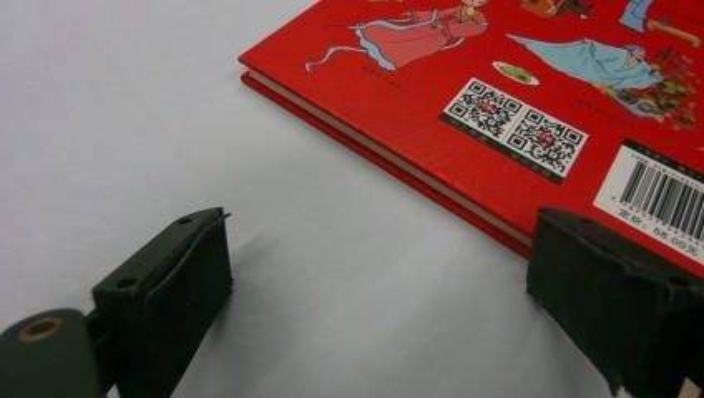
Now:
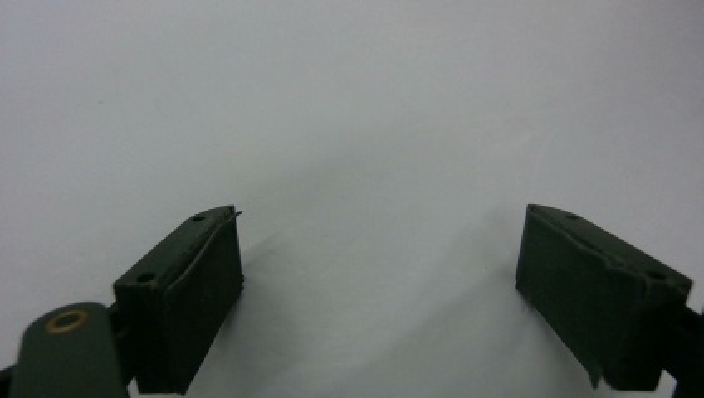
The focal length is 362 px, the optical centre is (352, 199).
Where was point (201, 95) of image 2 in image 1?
[138, 71]
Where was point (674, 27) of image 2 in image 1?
out of view
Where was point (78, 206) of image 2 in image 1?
[15, 188]
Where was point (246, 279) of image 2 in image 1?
on the gripper
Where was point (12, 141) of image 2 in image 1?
out of view
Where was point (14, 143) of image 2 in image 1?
out of view
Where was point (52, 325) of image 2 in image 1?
on the gripper
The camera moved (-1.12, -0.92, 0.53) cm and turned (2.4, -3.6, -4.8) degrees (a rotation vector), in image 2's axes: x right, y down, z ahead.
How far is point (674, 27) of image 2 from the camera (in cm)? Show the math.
Match in image 1: out of view, so can't triangulate
Depth by eye ≈ 17.8 cm
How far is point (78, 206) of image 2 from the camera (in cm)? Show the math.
Match in image 1: (15, 188)
Lens distortion: small
Corrected for the turn = (15, 188) rotated by (-2.4, 3.6, 4.8) degrees = (57, 178)
Disparity in y = 178 − 206 = -28 px
Pixels from centre = 178 − 199 = -21 px
Depth = (focal length × move down − pixels from centre × move ahead) / disparity = (362 × (-0.92) − (-21) × 0.53) / (-28) = (-333.04 − (-11.13)) / (-28) = -321.91 / (-28) = 11.5 cm
